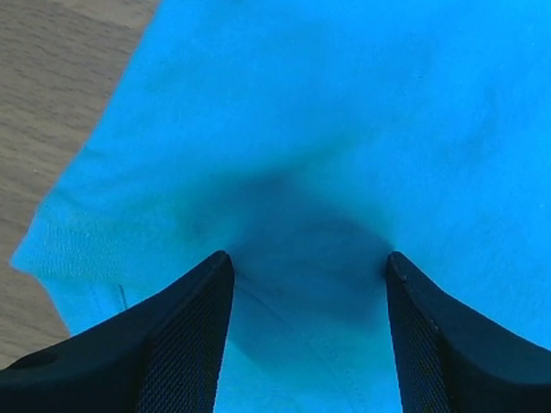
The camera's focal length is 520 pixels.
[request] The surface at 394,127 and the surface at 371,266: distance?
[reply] 41 mm
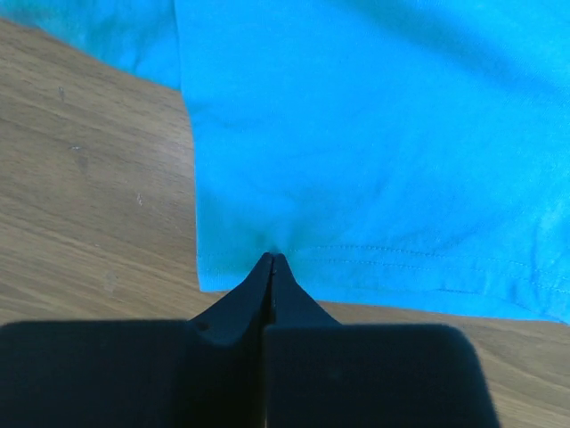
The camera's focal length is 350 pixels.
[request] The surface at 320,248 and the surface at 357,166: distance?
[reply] 38 mm
